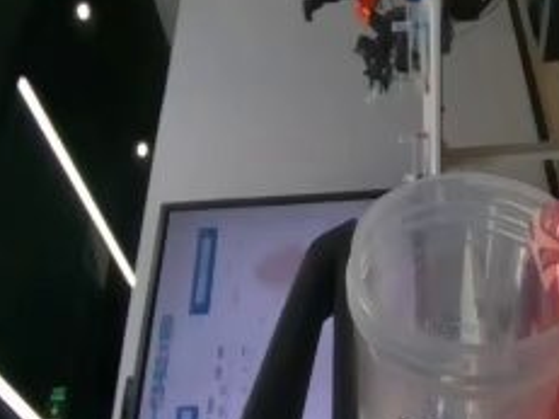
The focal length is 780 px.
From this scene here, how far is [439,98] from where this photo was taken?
8.762ft

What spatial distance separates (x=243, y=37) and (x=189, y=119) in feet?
2.29

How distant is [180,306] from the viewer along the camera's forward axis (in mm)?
3354

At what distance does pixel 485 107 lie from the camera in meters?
4.38

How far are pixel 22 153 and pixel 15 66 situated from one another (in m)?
0.57

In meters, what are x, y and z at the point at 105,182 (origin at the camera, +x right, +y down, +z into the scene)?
(-1.318, -0.189, 6.343)

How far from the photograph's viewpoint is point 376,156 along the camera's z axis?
159.92 inches

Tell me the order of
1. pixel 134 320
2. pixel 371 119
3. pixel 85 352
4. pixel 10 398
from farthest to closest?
pixel 85 352, pixel 10 398, pixel 371 119, pixel 134 320

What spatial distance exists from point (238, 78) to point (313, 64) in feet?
1.42

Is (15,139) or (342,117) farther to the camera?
(15,139)

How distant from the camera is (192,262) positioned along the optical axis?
3.49m

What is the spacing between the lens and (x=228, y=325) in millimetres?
3257

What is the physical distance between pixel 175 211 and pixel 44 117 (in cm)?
241.5

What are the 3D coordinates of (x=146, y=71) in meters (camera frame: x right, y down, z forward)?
(-1.077, -1.135, 6.892)

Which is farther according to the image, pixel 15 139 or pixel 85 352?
pixel 85 352

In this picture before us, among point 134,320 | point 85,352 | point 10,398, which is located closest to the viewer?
point 134,320

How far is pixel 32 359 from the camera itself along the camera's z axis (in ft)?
17.93

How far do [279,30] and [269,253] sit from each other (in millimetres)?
1828

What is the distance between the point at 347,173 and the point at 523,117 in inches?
43.45

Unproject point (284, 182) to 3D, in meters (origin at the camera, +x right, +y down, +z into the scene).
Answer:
(0.039, -0.129, 4.058)

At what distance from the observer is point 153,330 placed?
330.4cm

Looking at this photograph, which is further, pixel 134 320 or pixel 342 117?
pixel 342 117

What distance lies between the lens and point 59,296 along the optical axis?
5.75 meters
